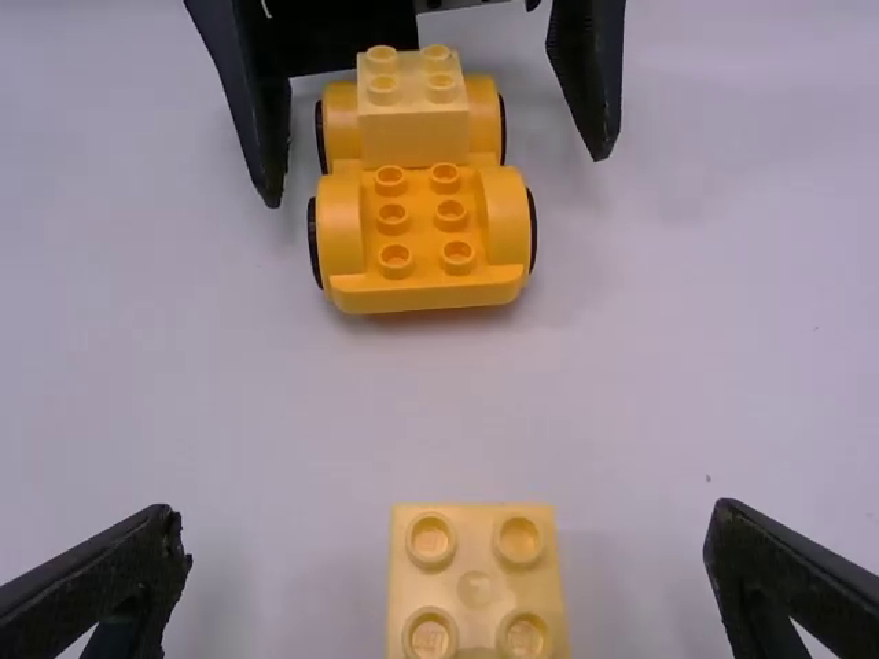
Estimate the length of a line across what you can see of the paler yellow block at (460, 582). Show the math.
Actual span ≈ 3.1 cm
Edges: (389, 582), (561, 582)
Span in pixels = 561 − 389 = 172 px
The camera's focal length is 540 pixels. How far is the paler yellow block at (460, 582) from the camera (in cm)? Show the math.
Depth = focal length × actual span / span in pixels = 540 × 3.1 / 172 = 9.7 cm
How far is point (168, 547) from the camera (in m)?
0.09
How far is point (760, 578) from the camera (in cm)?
7.9
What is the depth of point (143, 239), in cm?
17.4
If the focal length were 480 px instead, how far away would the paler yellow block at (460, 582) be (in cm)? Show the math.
Depth = focal length × actual span / span in pixels = 480 × 3.1 / 172 = 8.7 cm
